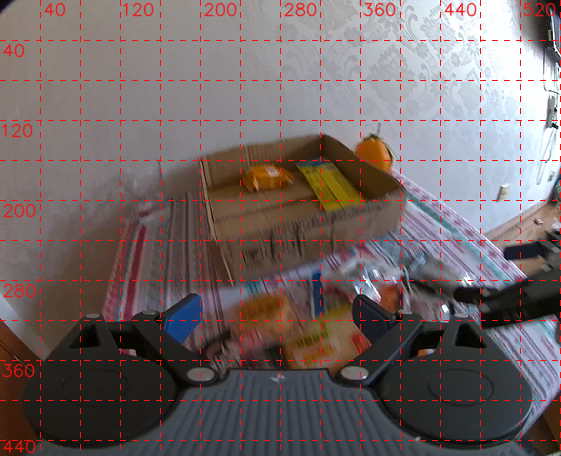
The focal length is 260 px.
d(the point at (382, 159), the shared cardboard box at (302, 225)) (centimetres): 29
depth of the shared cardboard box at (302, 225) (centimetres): 27
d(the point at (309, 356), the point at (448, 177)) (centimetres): 79
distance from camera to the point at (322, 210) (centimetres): 39
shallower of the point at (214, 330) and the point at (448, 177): point at (214, 330)
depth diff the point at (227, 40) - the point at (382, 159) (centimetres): -10
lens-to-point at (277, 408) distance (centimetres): 5
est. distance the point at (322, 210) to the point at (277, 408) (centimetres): 35
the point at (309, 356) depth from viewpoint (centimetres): 20
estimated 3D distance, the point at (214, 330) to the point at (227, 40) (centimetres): 45
